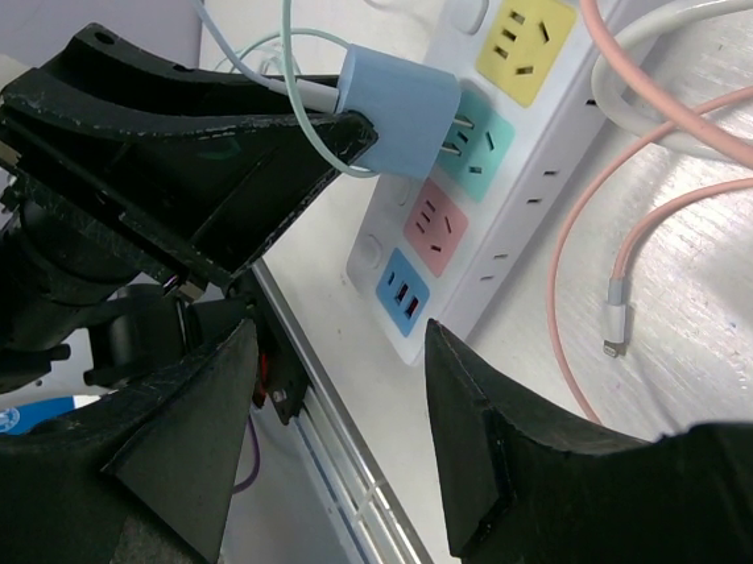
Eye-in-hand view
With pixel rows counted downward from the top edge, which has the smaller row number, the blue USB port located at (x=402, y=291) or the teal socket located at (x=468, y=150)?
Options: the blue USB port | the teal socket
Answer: the teal socket
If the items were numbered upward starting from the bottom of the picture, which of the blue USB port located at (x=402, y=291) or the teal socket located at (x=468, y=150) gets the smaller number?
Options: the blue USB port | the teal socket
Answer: the blue USB port
